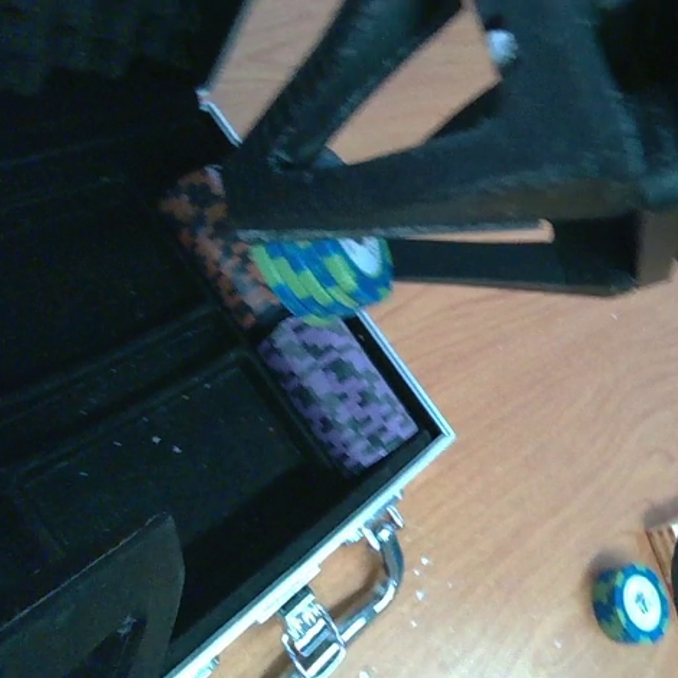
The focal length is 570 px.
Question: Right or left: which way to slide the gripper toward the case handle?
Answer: left

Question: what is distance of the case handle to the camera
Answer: roughly 21.5 cm

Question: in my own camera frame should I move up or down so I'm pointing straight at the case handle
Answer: down

